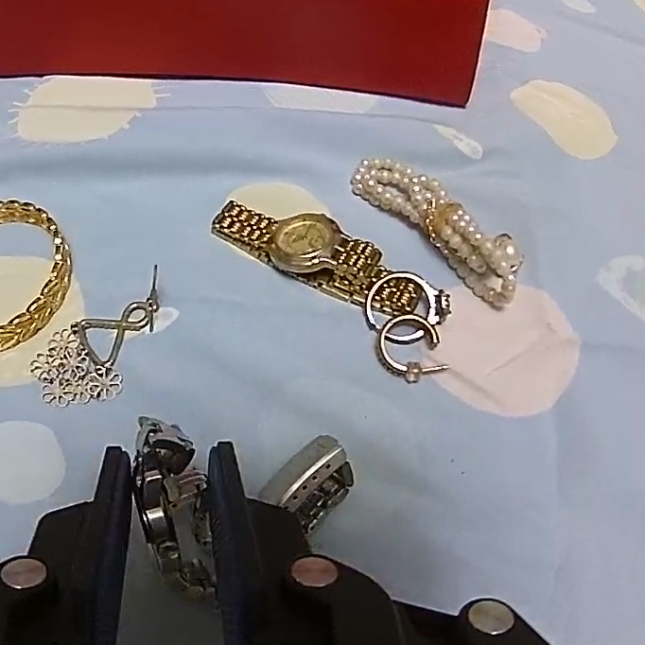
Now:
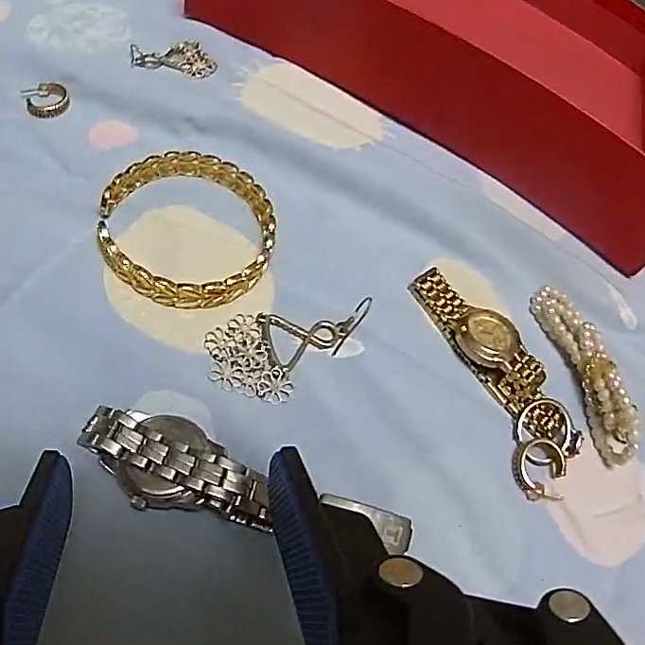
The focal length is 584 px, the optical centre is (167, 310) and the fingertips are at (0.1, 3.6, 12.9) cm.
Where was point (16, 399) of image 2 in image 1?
out of view
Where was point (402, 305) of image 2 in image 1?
[211, 252]
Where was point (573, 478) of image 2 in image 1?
[454, 340]
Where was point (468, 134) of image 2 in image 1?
[244, 56]
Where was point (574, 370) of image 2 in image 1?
[419, 229]
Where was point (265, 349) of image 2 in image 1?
[85, 354]
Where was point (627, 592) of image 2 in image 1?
[577, 432]
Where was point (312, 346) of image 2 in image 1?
[128, 332]
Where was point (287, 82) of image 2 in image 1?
[57, 96]
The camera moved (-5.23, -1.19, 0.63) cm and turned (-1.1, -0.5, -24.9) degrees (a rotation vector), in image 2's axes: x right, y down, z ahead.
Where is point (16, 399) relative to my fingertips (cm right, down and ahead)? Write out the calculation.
Same point in image 1: out of view, so can't triangulate
Depth by eye ~ 14.9 cm
Right of the camera ~ -4.0 cm
Down from the camera ~ 2.4 cm
Offset = (right, down, depth) - fingertips = (-4.0, 2.4, 14.9) - (0.1, 3.6, 12.9) = (-4.1, -1.2, 2.0) cm
If I closed now, would that point be between the fingertips? no
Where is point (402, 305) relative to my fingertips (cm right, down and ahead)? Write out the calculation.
Same point in image 1: (211, 252)
Lens distortion: too large to triangulate
Depth by eye ~ 17.2 cm
Right of the camera ~ 7.4 cm
Down from the camera ~ -0.1 cm
Offset = (right, down, depth) - fingertips = (7.4, -0.1, 17.2) - (0.1, 3.6, 12.9) = (7.3, -3.7, 4.3) cm
If I closed now, would that point be between the fingertips? no
